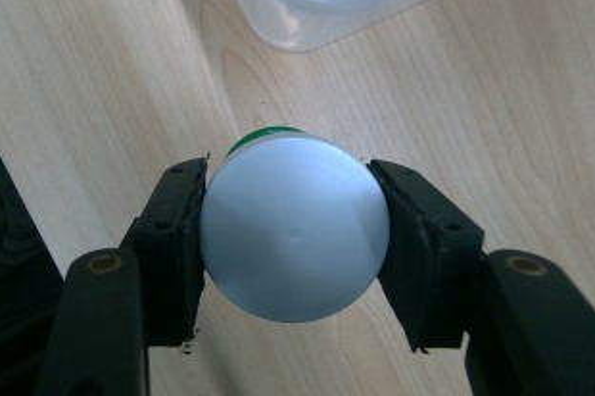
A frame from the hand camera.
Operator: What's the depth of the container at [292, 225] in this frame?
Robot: 8.4 cm
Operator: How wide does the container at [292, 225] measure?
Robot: 3.8 cm
